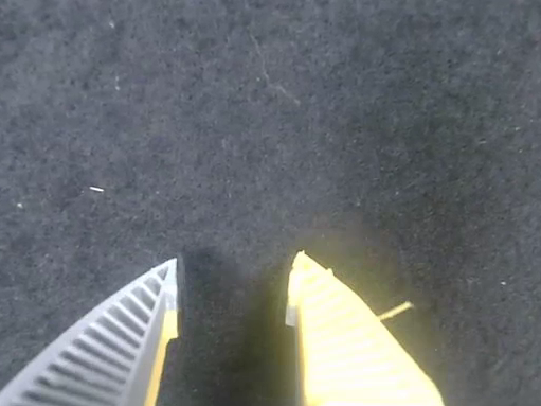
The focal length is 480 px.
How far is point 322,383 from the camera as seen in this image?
0.09 metres

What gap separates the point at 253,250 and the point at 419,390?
58 millimetres

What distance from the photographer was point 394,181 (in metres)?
0.13

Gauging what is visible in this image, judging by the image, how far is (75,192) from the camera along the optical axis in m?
0.12

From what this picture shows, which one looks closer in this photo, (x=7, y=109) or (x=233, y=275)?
(x=7, y=109)

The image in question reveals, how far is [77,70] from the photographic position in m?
0.11

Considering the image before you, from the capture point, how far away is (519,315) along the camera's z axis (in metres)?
0.15

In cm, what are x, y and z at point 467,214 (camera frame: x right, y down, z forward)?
(5.5, 0.3, 14.1)

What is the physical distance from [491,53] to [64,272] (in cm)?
12.5

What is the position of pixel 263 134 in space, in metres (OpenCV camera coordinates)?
(-0.002, -0.018, 0.123)

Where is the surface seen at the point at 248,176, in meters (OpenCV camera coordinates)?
(-0.006, -0.007, 0.125)

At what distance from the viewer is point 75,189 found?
117 millimetres

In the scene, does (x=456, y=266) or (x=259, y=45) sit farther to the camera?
(x=456, y=266)

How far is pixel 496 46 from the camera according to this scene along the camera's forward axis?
13.0 cm

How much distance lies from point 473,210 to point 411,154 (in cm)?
2.6

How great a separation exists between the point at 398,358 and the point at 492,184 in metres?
0.07

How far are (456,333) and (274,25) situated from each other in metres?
0.10

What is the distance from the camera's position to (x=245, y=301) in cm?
13.3

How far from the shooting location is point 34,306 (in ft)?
0.40

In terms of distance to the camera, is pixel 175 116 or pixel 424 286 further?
pixel 424 286

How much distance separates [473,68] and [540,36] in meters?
0.02
